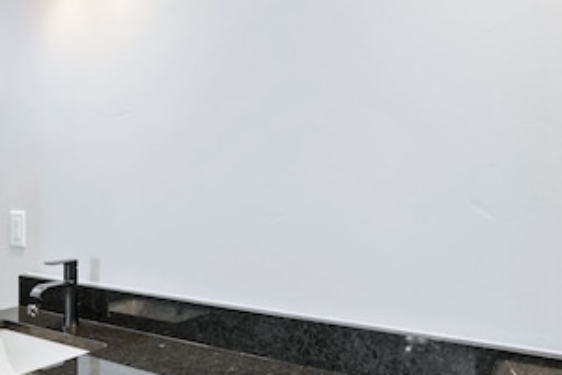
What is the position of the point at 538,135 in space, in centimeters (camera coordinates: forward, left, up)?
(98, -41, 8)

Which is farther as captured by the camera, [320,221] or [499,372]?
[320,221]

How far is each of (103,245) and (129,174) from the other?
0.22 meters

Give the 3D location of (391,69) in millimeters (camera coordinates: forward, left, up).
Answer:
(1093, -199, 222)

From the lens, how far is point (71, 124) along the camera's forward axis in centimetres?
149

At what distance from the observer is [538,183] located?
0.98 meters

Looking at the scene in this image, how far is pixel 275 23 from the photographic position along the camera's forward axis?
1.20 m

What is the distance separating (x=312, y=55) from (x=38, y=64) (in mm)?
888

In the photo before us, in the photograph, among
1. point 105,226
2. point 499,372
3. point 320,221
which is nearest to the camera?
point 499,372

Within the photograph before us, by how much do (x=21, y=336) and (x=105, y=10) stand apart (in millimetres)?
897

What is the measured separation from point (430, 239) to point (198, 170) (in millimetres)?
537

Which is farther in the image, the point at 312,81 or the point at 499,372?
the point at 312,81

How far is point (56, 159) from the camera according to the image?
1.52 meters

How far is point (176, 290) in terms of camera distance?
4.34 feet

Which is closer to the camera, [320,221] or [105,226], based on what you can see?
[320,221]

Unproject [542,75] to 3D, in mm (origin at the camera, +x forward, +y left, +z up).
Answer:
(983, -416, 182)

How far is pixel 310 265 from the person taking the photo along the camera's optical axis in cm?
117

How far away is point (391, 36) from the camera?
3.59 feet

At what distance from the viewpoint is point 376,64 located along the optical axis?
111cm

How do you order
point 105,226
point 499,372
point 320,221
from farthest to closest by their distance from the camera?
point 105,226
point 320,221
point 499,372

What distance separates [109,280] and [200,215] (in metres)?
0.36

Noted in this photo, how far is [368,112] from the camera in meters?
1.11

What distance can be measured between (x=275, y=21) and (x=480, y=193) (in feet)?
1.78
